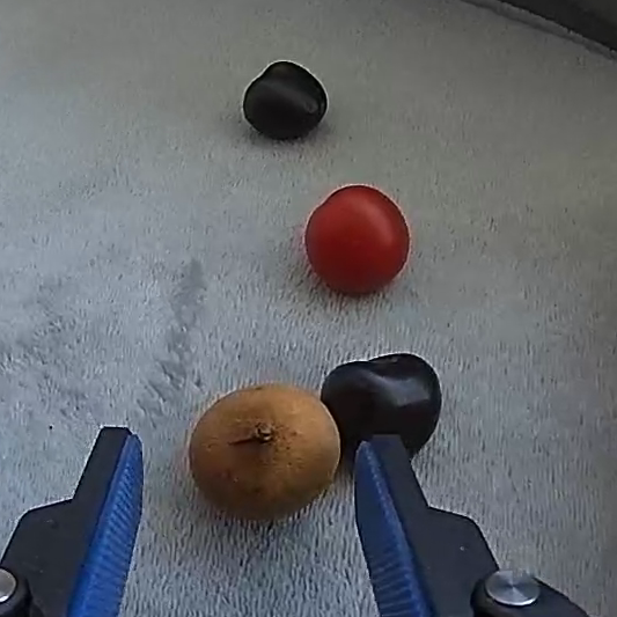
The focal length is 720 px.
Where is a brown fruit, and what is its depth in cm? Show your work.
Location: (264, 447)
Edge pixels: (264, 384), (264, 519)
Span in pixels = 519 − 384 = 135 px
Actual span ≈ 2.5 cm
Depth = focal length × actual span ÷ span in pixels = 720 × 2.5 ÷ 135 = 13.3 cm
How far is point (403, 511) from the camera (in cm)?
9.7
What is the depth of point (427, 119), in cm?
21.4
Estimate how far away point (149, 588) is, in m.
0.131
